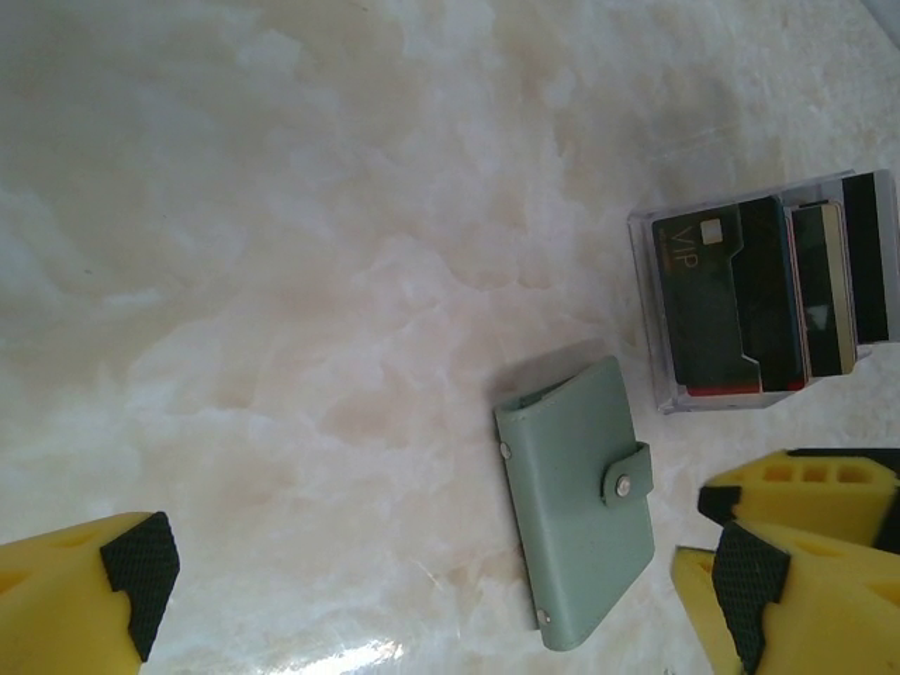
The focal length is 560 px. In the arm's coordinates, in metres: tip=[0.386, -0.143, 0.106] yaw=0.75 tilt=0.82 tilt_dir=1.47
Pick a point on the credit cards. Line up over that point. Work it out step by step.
Credit cards: pixel (737, 301)
Going straight down, the gripper lands at: (253, 467)
Gap right in the image ≈ 0.214 m
Gap up in the image ≈ 0.063 m
Image right, in the arm's axes = (cos(yaw), sin(yaw)) = (cos(0.75), sin(0.75)) = (0.732, 0.682)
Image up, in the arm's axes = (-sin(yaw), cos(yaw)) = (-0.682, 0.732)
Move = gap right · image right + gap up · image up = 0.214 · (0.732, 0.682) + 0.063 · (-0.682, 0.732) = (0.114, 0.192) m
Target = tip + move = (0.386, -0.143) + (0.114, 0.192) = (0.500, 0.049) m
Distance to move = √(0.114² + 0.192²) = 0.223 m
Lined up to begin with (within 0.02 m)? 0.223 ≥ 0.02, so no
